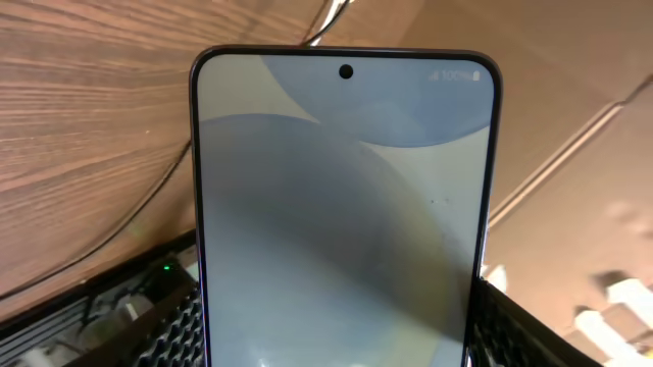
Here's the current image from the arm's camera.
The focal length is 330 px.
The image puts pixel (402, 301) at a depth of 0.087 m.
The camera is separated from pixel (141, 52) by 0.260 m.
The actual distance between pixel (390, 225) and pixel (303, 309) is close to 0.032 m.
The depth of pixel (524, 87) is 0.695 m.
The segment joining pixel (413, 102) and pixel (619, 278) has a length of 0.914 m.
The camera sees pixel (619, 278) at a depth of 0.714 m.
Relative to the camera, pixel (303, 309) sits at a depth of 0.088 m.
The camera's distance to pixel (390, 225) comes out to 0.084 m.
